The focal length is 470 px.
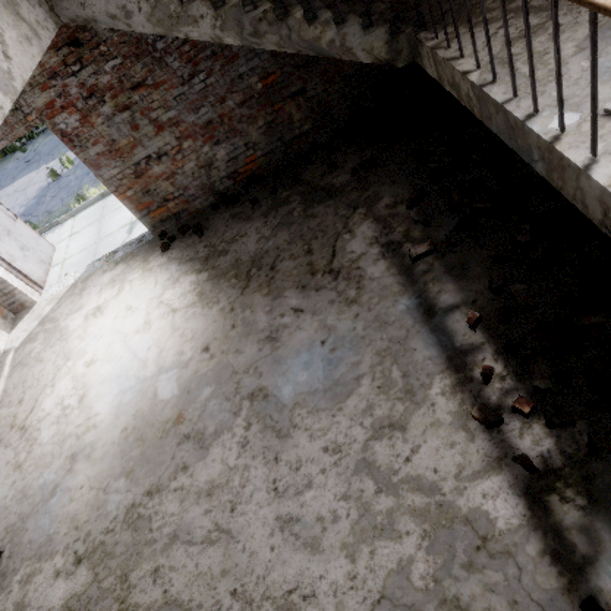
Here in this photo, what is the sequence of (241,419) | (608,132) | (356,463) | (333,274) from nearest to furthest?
(608,132)
(356,463)
(241,419)
(333,274)

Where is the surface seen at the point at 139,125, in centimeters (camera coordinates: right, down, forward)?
(-224, -246, 641)

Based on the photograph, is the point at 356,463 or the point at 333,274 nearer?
the point at 356,463

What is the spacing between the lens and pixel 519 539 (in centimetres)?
308

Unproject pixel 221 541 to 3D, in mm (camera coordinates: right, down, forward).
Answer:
(-702, 1995, 4038)

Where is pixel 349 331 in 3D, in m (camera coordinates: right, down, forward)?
(0.45, 0.26, 4.74)

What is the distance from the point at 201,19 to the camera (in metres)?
3.61

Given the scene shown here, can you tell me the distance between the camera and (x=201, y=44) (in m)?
5.86

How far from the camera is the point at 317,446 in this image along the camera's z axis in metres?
4.15

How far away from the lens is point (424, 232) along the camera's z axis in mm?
5084

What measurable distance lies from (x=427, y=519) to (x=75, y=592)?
332cm

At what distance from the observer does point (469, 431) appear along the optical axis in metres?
3.63

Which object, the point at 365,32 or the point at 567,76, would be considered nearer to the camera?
the point at 567,76

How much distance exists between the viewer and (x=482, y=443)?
354cm

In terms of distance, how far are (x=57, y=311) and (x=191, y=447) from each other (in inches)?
166

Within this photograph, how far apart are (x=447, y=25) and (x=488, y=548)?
402 centimetres

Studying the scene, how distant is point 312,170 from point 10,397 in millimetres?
5359

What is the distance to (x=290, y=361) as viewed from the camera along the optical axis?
4862 mm

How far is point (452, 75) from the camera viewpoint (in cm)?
356

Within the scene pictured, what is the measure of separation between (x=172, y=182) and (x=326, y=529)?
5.39 metres

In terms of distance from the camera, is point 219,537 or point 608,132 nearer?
point 608,132

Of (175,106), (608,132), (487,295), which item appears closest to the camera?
(608,132)

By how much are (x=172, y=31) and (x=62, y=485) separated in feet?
15.5
